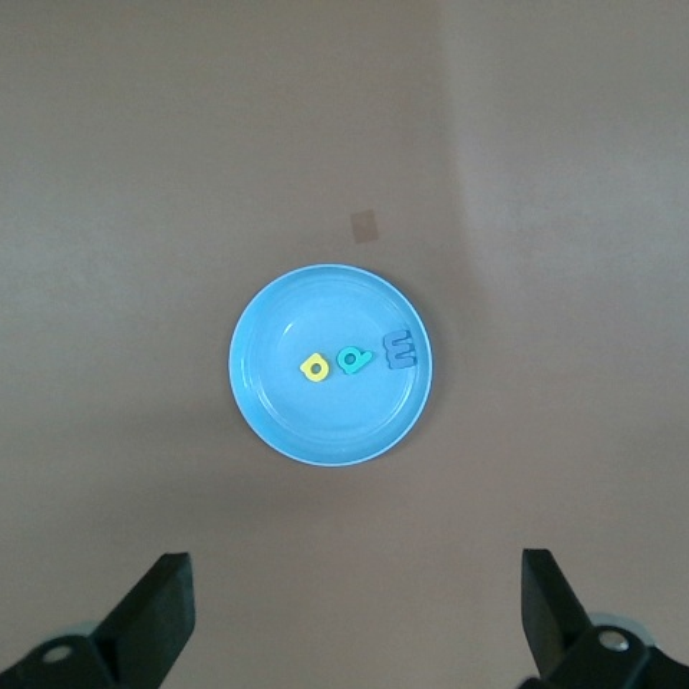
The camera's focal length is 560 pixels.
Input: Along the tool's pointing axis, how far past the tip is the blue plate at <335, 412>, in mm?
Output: Around 398 millimetres
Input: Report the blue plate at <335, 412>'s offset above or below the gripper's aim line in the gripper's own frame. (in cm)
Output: 3.5 centimetres down
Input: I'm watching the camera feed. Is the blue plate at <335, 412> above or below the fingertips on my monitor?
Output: Above
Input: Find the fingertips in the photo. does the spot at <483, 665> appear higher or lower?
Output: Lower
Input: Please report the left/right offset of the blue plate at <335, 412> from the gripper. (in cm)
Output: 5.1 centimetres to the left
